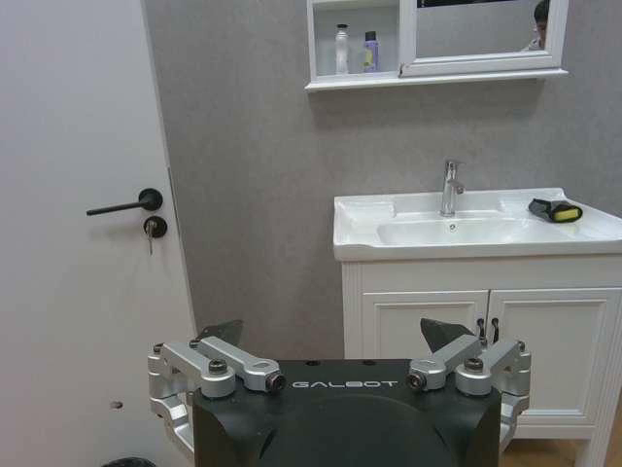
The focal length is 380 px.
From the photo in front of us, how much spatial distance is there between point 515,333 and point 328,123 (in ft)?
2.87

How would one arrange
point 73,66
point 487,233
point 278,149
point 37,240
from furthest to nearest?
1. point 278,149
2. point 487,233
3. point 37,240
4. point 73,66

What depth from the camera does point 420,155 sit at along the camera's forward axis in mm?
1343

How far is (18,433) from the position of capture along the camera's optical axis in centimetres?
99.6

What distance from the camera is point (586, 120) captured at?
1.28 metres

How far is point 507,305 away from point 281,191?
2.731 feet

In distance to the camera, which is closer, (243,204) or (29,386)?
(29,386)

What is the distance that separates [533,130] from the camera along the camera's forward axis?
1.30 meters

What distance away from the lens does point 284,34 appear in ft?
4.11

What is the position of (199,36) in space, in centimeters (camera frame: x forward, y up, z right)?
(127.0, 67.6, -37.9)

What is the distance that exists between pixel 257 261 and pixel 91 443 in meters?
0.77

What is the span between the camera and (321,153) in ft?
4.47

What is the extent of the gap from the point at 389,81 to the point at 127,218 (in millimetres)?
842

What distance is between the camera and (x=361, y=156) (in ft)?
4.45

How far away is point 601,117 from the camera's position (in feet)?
4.18

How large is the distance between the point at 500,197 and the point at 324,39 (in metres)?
0.81

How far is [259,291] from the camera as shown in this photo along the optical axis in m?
1.55

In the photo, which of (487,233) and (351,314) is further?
(487,233)

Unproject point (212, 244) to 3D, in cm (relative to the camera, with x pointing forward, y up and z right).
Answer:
(150.0, -2.5, -39.4)

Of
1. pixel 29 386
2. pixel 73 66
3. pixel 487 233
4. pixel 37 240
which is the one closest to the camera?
pixel 73 66

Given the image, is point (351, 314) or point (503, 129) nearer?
point (351, 314)

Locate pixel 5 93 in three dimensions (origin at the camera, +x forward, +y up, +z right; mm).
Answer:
(777, 297, -631)

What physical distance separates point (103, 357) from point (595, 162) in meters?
1.66
